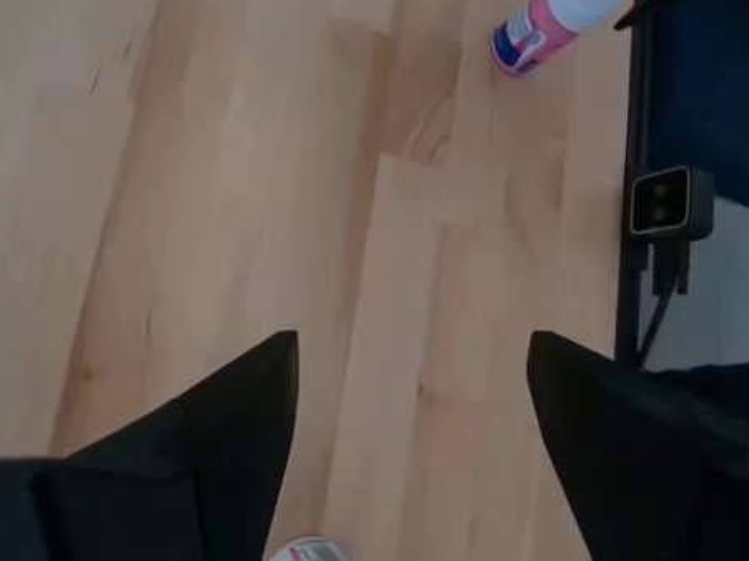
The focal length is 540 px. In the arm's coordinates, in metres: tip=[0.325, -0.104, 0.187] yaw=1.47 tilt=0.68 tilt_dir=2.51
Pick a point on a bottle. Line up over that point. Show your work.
Bottle: pixel (575, 2)
Spot straight below the gripper: (252, 378)
Error right in the picture ~ 0.155 m
Error up in the picture ~ 0.209 m
Picture right, in the arm's axes = (cos(yaw), sin(yaw)) = (cos(1.47), sin(1.47)) = (0.101, 0.995)
Picture up, in the arm's axes = (-sin(yaw), cos(yaw)) = (-0.995, 0.101)
Move = error right * picture right + error up * picture up = 0.155 * (0.101, 0.995) + 0.209 * (-0.995, 0.101) = (-0.192, 0.175) m
Goal = tip + move = (0.325, -0.104) + (-0.192, 0.175) = (0.133, 0.071) m
Length of the move = sqrt((-0.192)**2 + 0.175**2) = 0.260 m
Lined up before the move (within 0.02 m)? 0.260 >= 0.02, so no
